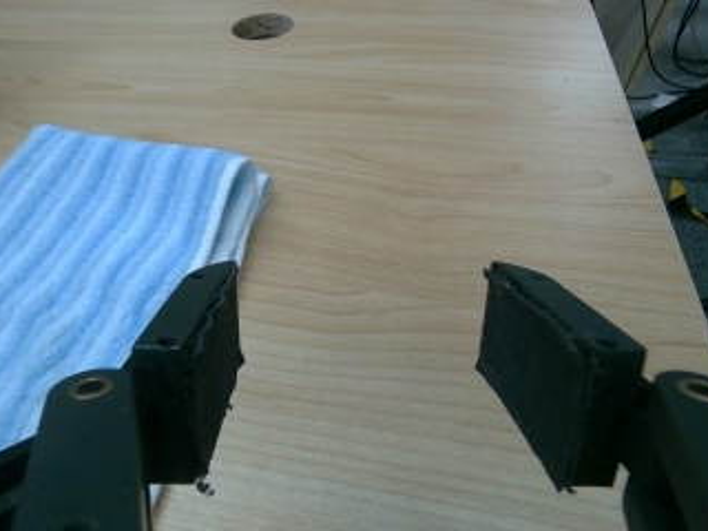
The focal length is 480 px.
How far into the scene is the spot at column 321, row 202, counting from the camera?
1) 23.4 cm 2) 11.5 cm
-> 1
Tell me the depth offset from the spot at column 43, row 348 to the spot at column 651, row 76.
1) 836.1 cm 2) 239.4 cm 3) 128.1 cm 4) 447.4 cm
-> 3
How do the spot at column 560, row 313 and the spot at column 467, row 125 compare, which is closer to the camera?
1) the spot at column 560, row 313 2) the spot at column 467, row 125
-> 1
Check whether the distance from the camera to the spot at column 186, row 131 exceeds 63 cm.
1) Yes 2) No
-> 2
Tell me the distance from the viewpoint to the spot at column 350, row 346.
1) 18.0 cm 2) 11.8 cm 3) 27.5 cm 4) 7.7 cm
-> 1
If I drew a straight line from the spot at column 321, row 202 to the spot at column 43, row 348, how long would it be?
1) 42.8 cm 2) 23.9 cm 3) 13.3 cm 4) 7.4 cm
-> 3
